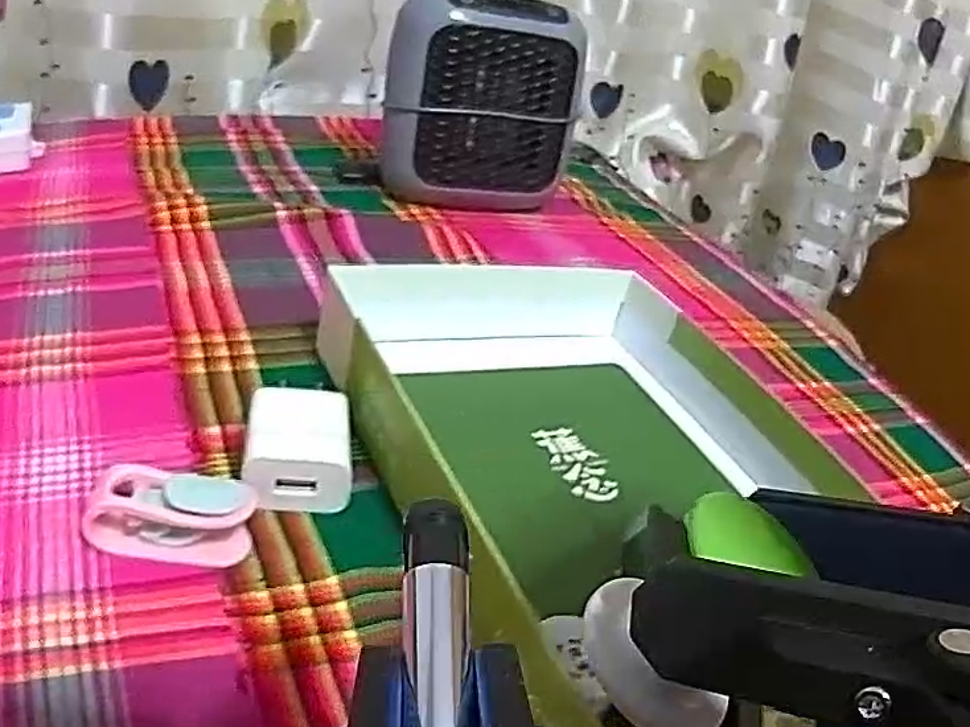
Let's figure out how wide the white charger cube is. 0.03 metres
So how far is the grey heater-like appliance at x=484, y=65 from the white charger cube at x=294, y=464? 0.29 metres
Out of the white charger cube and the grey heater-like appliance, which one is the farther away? the grey heater-like appliance
